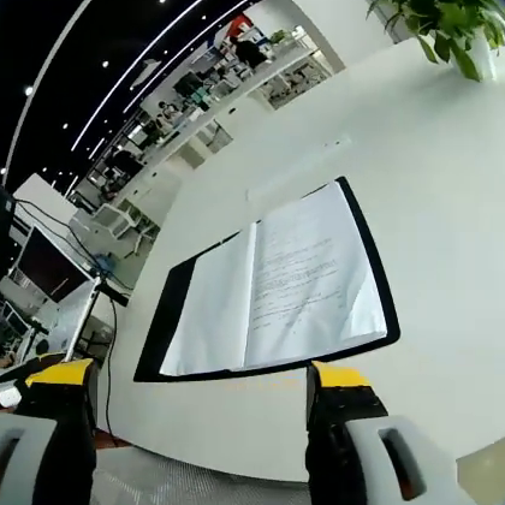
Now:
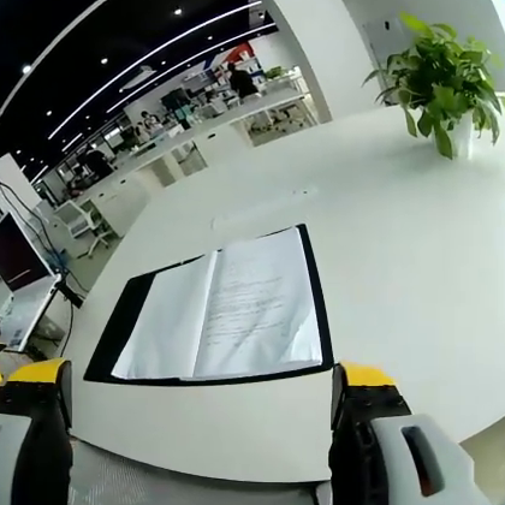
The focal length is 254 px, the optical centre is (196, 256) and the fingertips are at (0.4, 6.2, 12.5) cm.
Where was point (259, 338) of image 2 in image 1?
[313, 313]
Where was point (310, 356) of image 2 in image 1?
[373, 328]
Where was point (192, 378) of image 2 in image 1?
[244, 367]
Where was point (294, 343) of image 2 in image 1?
[353, 314]
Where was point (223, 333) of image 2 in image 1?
[272, 313]
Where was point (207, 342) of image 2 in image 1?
[256, 324]
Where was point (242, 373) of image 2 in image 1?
[298, 356]
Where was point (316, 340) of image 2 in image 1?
[378, 308]
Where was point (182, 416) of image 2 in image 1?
[235, 411]
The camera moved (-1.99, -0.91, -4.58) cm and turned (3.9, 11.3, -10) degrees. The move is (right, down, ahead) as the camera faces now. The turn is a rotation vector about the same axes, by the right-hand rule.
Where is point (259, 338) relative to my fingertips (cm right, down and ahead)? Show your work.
Same point in image 1: (313, 313)
Lens distortion: too large to triangulate
Estimated depth ≈ 34.0 cm
Right of the camera ≈ 8.8 cm
Down from the camera ≈ 11.6 cm
Offset = (right, down, depth) - fingertips = (8.8, 11.6, 34.0) - (0.4, 6.2, 12.5) = (8.4, 5.4, 21.5) cm
If I closed now, would that point be between the fingertips? no
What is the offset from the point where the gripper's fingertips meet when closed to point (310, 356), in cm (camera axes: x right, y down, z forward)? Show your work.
Same point in image 1: (373, 328)
Lens distortion: too large to triangulate
Estimated depth ≈ 27.5 cm
Right of the camera ≈ 14.1 cm
Down from the camera ≈ 12.4 cm
Offset = (right, down, depth) - fingertips = (14.1, 12.4, 27.5) - (0.4, 6.2, 12.5) = (13.7, 6.2, 15.0) cm
If I closed now, would that point be between the fingertips? no
